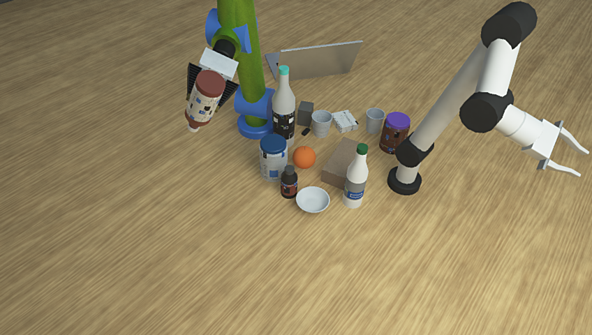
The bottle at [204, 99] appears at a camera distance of 0.91 metres.
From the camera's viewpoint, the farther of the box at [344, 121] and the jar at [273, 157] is the box.
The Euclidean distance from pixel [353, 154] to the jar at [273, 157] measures 0.28 metres.
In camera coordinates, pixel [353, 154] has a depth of 1.31 metres.
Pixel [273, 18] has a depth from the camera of 2.09 metres.
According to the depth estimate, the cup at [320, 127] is 1.41 metres from the camera.
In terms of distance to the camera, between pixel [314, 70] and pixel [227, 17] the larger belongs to pixel [314, 70].
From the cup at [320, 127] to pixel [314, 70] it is 0.37 metres.
